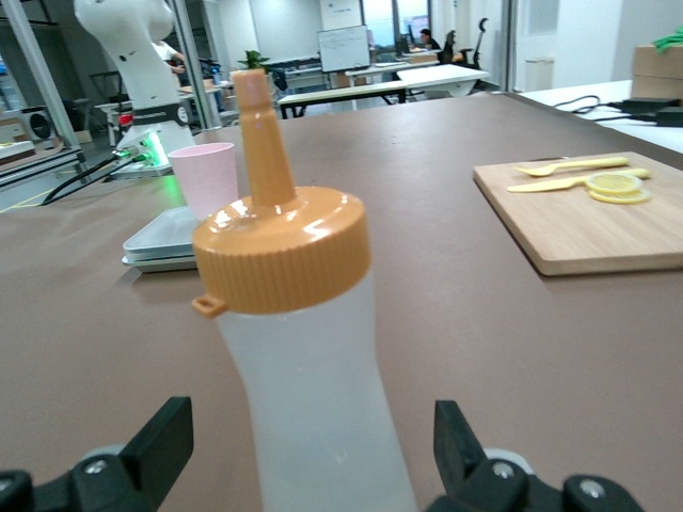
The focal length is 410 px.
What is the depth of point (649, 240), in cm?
37.3
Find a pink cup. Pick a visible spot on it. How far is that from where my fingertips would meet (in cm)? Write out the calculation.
Where the fingertips would meet: at (316, 408), depth ≈ 16.4 cm
Pink cup: at (205, 168), depth ≈ 46.3 cm
Forward = object depth - fingertip depth = 46.3 - 16.4 = 29.9 cm
Right of the fingertips ≈ -14.5 cm
Down from the fingertips ≈ -16.1 cm
Distance = √(forward² + right² + down²) = √(29.9² + (-14.5)² + (-16.1)²) = 36.9 cm
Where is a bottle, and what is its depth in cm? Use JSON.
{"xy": [283, 255], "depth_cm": 10.0}
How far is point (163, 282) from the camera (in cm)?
45.8
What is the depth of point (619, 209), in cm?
43.9
